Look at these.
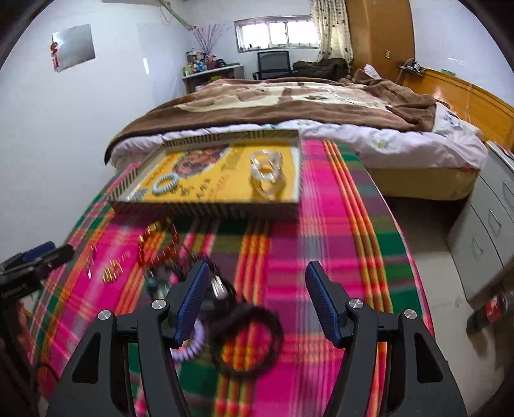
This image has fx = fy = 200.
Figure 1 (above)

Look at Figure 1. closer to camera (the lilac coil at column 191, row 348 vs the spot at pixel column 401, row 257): lilac coil at column 191, row 348
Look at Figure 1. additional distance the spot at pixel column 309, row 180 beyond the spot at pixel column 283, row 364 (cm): 17.1
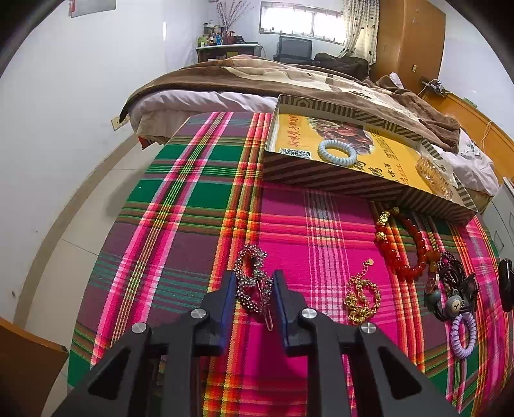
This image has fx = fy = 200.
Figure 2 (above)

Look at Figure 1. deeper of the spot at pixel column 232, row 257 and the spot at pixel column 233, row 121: spot at pixel column 233, row 121
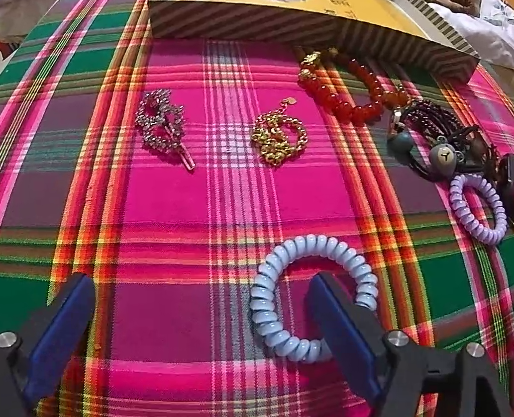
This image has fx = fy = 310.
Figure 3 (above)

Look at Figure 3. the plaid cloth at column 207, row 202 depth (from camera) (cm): 13.9
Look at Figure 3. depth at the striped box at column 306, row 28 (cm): 20.9
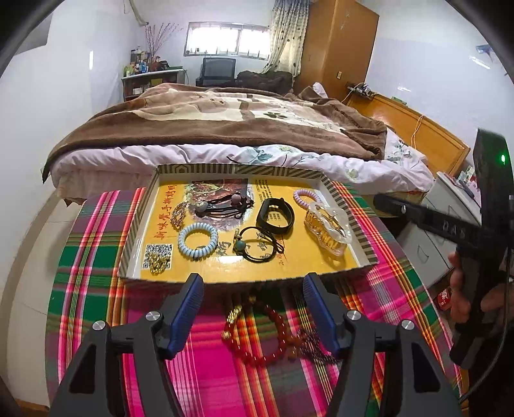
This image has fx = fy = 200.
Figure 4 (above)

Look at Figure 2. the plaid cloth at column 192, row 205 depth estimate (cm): 17.1
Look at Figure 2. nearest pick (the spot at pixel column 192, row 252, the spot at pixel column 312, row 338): spot at pixel column 312, row 338
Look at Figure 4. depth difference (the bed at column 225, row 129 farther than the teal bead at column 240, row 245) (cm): 44.5
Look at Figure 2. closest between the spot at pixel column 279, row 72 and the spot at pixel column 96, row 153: spot at pixel column 279, row 72
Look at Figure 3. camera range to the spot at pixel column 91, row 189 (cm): 13.2
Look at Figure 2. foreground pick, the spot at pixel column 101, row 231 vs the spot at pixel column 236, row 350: spot at pixel column 236, row 350
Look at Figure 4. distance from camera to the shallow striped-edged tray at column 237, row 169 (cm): 35.6
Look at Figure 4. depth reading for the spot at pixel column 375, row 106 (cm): 137.8
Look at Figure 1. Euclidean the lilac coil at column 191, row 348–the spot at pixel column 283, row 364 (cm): 8.0
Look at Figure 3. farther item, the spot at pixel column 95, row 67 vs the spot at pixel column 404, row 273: spot at pixel column 95, row 67
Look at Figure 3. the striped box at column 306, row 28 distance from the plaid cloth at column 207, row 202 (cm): 16.8
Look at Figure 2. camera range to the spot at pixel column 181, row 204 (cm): 17.2
